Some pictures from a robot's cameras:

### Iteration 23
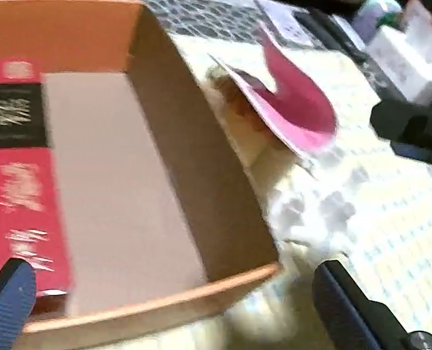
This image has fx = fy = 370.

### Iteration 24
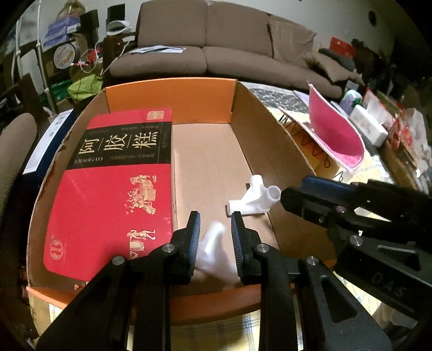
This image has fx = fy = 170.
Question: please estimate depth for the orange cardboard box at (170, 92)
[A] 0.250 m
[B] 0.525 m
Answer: A

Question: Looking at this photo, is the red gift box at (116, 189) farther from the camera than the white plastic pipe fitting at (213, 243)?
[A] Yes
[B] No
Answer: B

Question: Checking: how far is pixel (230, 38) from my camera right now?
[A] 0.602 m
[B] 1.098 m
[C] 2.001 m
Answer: B

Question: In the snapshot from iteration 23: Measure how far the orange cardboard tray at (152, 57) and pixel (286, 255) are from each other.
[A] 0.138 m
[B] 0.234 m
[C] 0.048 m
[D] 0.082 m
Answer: B

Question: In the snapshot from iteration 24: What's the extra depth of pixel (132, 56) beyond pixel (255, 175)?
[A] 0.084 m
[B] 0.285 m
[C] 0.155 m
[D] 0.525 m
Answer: D

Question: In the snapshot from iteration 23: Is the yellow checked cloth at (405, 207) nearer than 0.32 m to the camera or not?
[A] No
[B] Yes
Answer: A

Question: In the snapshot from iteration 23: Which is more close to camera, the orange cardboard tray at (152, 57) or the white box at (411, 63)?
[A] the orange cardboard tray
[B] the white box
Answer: A

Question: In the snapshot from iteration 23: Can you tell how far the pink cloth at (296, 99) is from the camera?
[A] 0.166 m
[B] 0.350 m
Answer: B

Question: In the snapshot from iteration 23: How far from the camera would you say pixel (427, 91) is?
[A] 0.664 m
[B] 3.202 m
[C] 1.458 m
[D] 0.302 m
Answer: A

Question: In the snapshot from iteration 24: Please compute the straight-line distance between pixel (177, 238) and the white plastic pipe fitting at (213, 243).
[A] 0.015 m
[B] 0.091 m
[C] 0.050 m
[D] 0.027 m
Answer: B

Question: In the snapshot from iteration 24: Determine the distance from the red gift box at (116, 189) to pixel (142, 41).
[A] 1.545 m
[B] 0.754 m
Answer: A

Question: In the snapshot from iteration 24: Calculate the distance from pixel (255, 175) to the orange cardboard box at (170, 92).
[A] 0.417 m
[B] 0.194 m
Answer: B

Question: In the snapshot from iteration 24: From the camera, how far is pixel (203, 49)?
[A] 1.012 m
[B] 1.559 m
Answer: A

